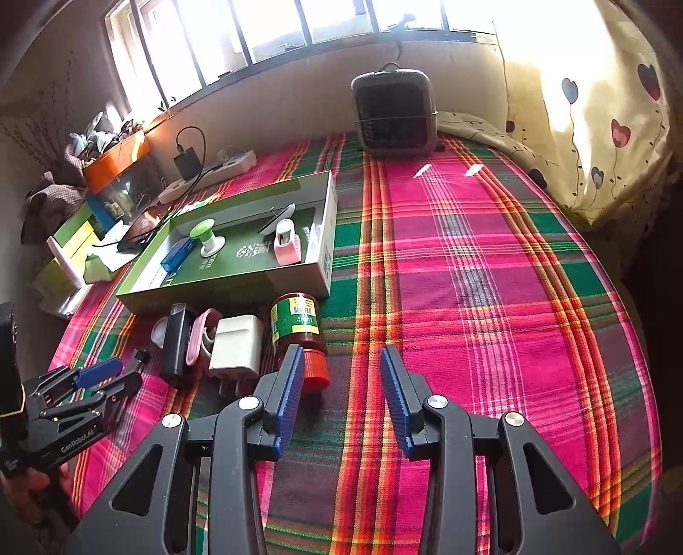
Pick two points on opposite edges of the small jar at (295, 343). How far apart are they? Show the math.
Physical size ≈ 2.9 cm
Endpoints: (273, 348), (324, 338)
Size in the image = √((324 - 273)² + (348 - 338)²) = 52 px
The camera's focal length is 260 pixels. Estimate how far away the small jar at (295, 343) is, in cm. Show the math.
Depth = focal length · physical size / size in the image = 260 · 2.9 / 52 = 14.5 cm
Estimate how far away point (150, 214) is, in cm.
42.5
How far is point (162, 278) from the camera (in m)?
0.270
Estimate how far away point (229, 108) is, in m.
0.473
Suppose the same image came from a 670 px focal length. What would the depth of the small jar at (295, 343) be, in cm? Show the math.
Depth = focal length · physical size / size in the image = 670 · 2.9 / 52 = 37.4 cm
